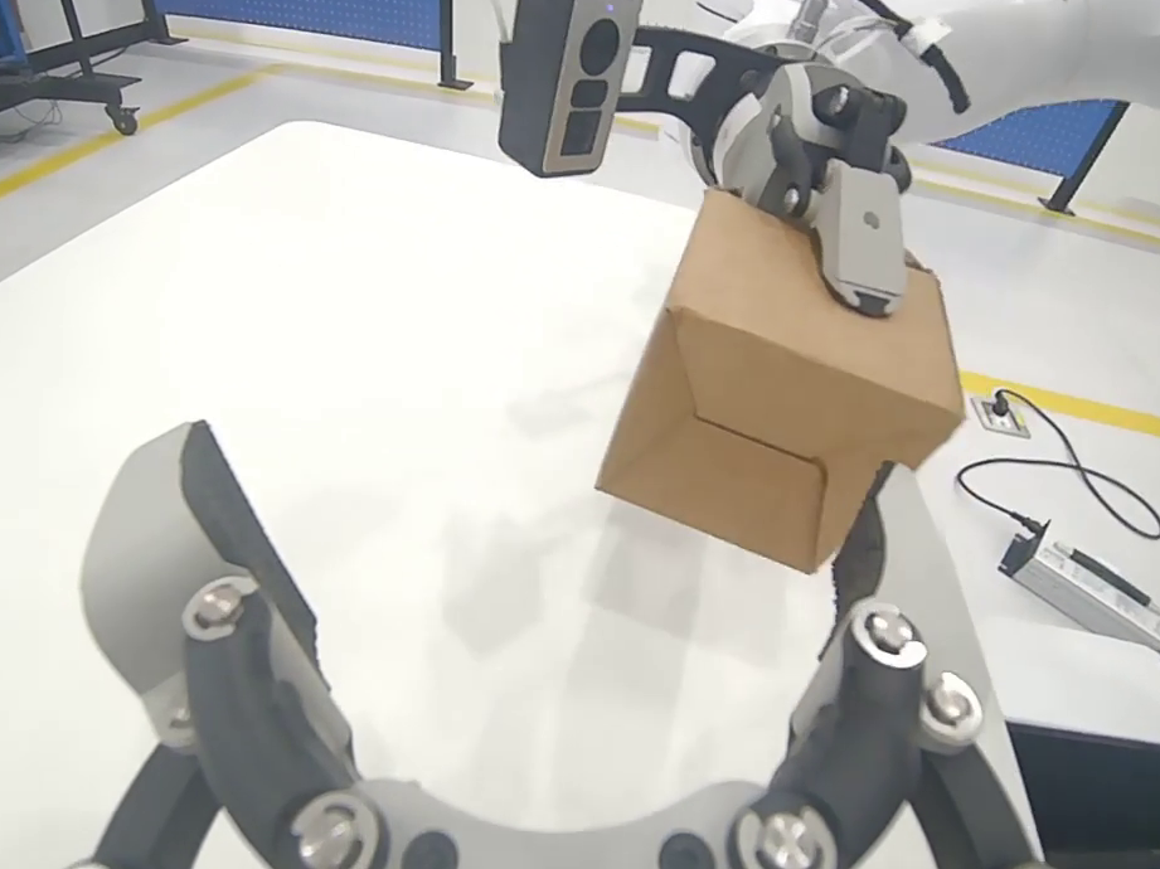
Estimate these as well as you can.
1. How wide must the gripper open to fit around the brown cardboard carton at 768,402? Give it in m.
0.079m
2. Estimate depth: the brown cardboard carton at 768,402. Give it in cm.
16.1cm
